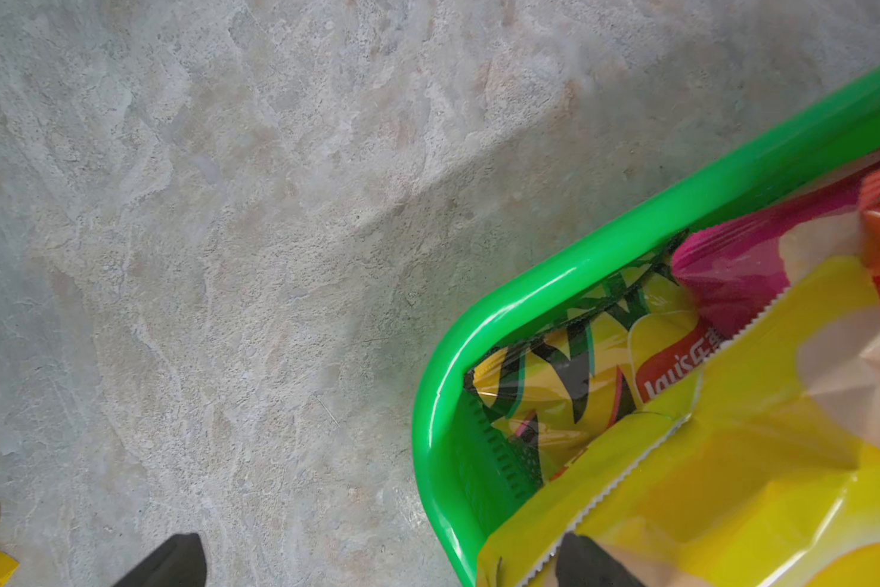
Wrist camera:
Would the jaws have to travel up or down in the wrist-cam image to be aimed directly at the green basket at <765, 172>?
up
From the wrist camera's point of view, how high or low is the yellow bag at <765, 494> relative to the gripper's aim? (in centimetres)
up 0.6
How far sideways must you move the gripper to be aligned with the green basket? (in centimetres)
right 15.1
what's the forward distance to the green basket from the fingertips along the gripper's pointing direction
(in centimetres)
10.3
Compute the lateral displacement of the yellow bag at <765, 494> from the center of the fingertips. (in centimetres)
right 9.6
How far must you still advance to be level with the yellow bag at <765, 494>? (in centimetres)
0.8
